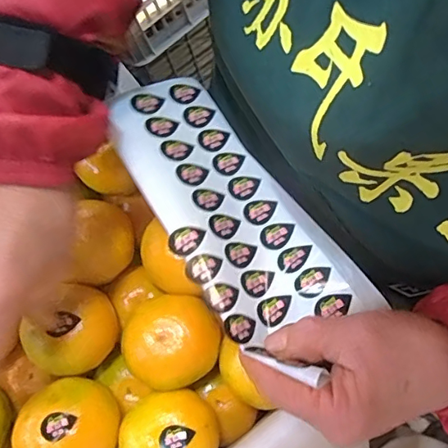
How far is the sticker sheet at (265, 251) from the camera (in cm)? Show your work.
Opposite edges: (109, 121), (325, 372)
Actual size: about 20.4 cm
Size in pixels = sqrt((325 - 109)^2 + (372 - 121)^2) = 331 px
Focal length: about 500 px
Depth = focal length * actual size / size in pixels = 500 * 20.4 / 331 = 30.8 cm
